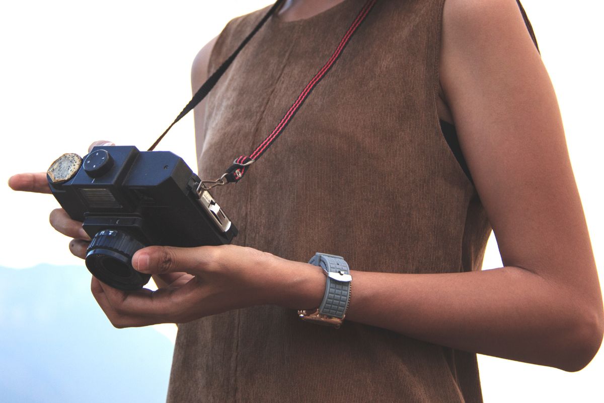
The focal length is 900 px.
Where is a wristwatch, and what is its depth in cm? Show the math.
Location: (331, 291)
Edges: (326, 325), (335, 256)
Apparent size = √((335 - 326)² + (325 - 256)²) = 70 px
Physical size ≈ 5.3 cm
Distance = focal length × physical size / apparent size = 900 × 5.3 / 70 = 68.1 cm
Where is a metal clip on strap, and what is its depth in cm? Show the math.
Location: (228, 175)
Edges: (197, 192), (254, 159)
Apparent size = √((254 - 197)² + (192 - 159)²) = 66 px
Physical size ≈ 5.3 cm
Distance = focal length × physical size / apparent size = 900 × 5.3 / 66 = 72.3 cm
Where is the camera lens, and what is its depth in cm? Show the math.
Location: (115, 260)
Edges: (96, 233), (136, 289)
Apparent size = √((136 - 96)² + (289 - 233)²) = 69 px
Physical size ≈ 5.0 cm
Distance = focal length × physical size / apparent size = 900 × 5.0 / 69 = 65.2 cm
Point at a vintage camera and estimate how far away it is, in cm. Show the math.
Location: (135, 208)
Edges: (50, 186), (236, 233)
Apparent size = √((236 - 50)² + (233 - 186)²) = 192 px
Physical size ≈ 14.0 cm
Distance = focal length × physical size / apparent size = 900 × 14.0 / 192 = 65.6 cm
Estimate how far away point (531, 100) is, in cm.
70.0
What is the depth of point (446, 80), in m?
0.738
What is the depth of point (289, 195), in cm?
76.7
